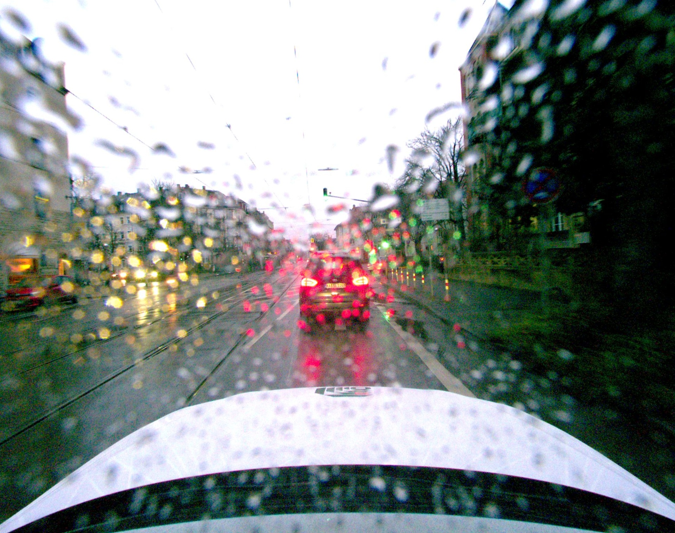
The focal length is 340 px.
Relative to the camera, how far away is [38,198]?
23.7m

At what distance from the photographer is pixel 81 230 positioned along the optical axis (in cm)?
2634

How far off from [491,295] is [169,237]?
4389cm

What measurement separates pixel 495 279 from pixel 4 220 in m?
27.8

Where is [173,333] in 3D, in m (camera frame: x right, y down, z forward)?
(-3.54, 1.44, 7.50)

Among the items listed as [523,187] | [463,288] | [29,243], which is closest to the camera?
[523,187]

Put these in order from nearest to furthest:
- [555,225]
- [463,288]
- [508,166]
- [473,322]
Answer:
[473,322] → [508,166] → [463,288] → [555,225]

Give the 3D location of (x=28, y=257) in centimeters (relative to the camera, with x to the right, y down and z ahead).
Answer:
(-1910, -54, 2134)

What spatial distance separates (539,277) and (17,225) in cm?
2900

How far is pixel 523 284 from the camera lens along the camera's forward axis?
12.1 meters

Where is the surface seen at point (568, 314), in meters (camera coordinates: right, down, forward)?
(3.49, 0.71, 5.12)

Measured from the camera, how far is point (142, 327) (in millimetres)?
8631

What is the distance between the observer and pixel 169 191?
44.6 m

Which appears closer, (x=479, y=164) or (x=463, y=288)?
(x=479, y=164)

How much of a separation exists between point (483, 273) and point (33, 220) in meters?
28.2

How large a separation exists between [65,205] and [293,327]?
2721cm

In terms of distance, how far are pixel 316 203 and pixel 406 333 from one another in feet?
101

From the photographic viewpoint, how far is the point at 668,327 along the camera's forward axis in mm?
3578

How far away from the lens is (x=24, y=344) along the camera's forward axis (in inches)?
288

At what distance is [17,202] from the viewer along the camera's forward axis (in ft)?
71.8

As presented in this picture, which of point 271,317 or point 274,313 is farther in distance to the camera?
point 274,313

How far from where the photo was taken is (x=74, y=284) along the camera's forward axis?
59.6 ft
